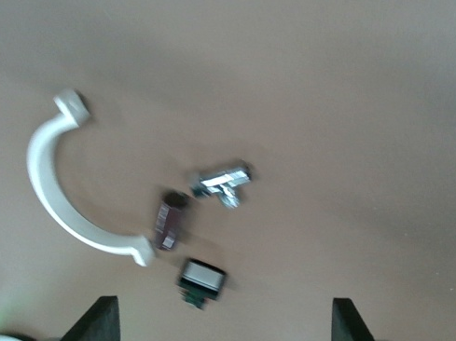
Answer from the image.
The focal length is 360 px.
(1) To back off from the white curved clip at (56, 188), should the gripper head left or right in the camera's view?
Solution: right
(2) If the arm adds an item to the left end of the row formed by the white curved clip at (56, 188) and the dark block at (169, 221), which one does it go next to, the dark block at (169, 221) or the white curved clip at (56, 188)?
Solution: the white curved clip
